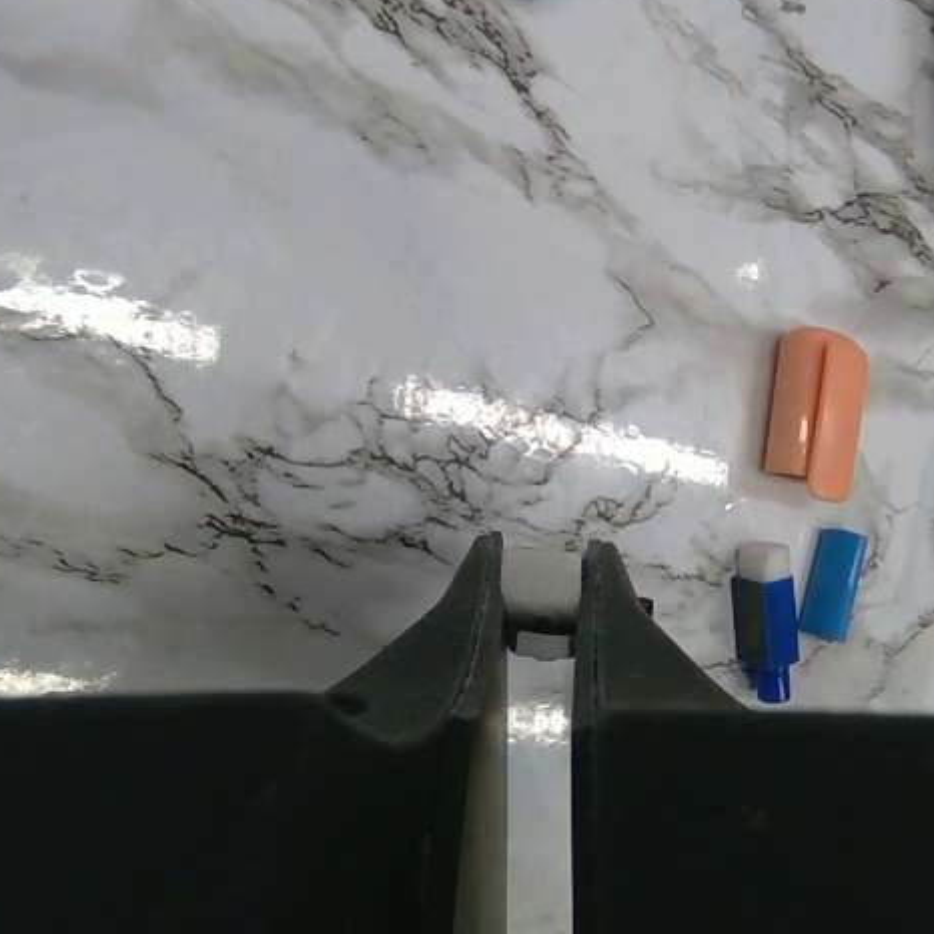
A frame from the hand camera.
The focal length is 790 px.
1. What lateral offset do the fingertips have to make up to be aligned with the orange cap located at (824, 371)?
right: 6.7 cm
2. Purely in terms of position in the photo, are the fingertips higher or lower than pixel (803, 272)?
lower
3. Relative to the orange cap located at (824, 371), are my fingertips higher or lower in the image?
lower
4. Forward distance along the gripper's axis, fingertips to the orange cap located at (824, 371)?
6.4 cm
